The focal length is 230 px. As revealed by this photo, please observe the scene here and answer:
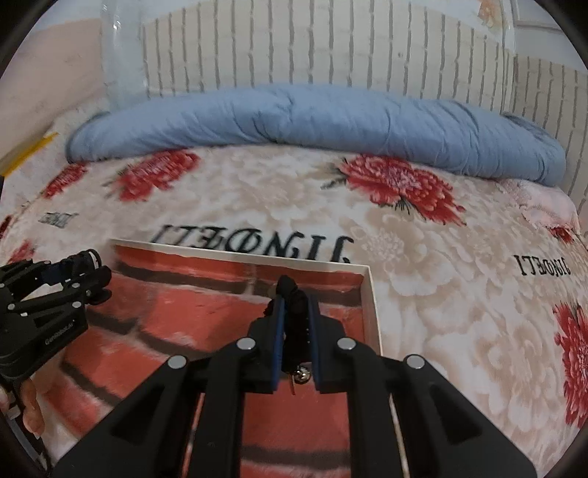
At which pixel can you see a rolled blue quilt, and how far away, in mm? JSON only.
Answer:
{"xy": [312, 121], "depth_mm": 493}

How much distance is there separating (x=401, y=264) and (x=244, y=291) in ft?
0.609

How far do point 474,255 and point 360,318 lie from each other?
0.721 feet

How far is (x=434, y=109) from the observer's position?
0.487 m

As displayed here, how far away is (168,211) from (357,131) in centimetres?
44.6

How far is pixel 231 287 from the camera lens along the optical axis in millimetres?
230

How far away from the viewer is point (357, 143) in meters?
0.501

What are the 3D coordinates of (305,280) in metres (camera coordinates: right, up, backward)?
(0.011, -0.040, -0.232)

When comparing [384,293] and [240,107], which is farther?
[240,107]

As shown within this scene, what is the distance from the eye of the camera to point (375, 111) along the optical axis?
1.602 ft

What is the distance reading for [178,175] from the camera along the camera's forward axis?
1.463 feet

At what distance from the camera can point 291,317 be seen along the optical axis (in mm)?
114

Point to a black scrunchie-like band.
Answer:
(292,294)

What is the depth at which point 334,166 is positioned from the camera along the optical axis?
1.514 feet

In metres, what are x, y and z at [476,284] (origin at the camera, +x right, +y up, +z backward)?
(0.236, -0.056, -0.221)

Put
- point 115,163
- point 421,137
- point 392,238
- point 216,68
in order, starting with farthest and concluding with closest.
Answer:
point 216,68 > point 115,163 > point 421,137 > point 392,238

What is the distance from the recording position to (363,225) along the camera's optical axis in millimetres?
309

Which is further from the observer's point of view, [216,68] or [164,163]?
[216,68]

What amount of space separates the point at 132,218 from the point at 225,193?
0.178 metres
